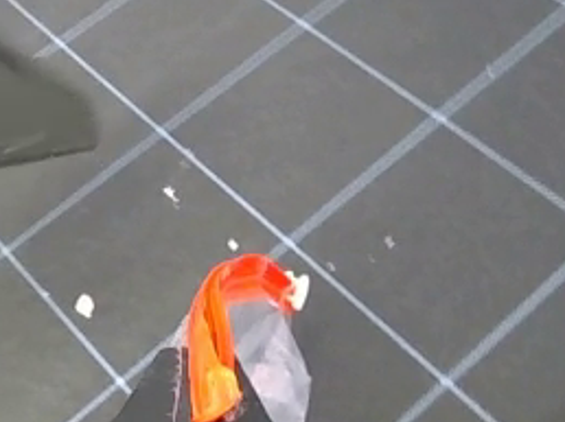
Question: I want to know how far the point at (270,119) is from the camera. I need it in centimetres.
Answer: 48

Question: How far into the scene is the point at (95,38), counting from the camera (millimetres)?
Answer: 526

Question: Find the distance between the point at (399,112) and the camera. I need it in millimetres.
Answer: 470

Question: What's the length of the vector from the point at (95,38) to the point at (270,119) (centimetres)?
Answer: 13

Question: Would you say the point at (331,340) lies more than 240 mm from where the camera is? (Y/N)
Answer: Y

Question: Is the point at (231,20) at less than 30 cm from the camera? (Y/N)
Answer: N

